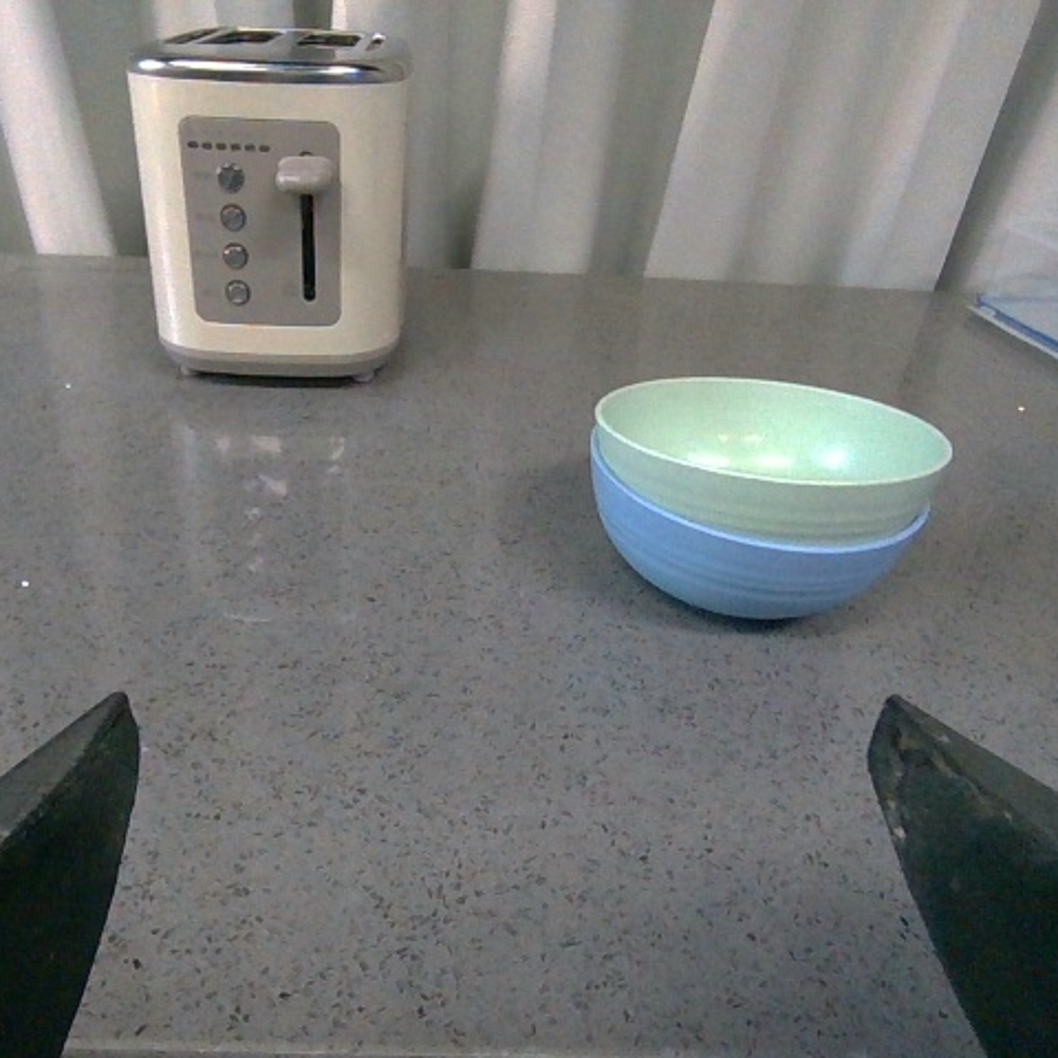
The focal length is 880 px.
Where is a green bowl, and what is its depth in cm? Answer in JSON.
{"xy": [746, 439], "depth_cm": 41.1}
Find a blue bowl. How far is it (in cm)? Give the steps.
Position in the image: (715, 571)
Endpoints: (598, 511), (879, 574)
Span in pixels = √((879 − 598)² + (574 − 511)²) = 288 px
Physical span ≈ 10.7 cm
Depth = focal length × physical span / span in pixels = 880 × 10.7 / 288 = 32.7 cm
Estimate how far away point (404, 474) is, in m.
0.457
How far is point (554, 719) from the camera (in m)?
0.309
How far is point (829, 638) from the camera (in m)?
0.354
